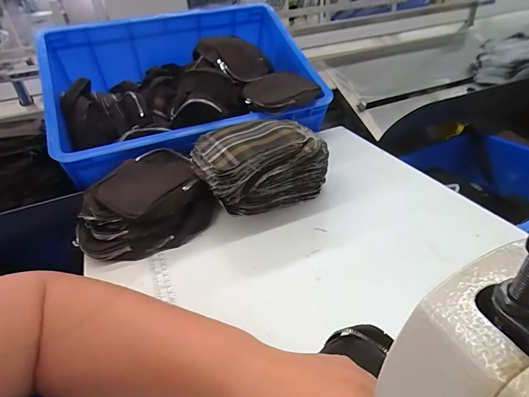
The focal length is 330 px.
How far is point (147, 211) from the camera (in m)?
0.448
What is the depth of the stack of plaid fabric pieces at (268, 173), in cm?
50.9
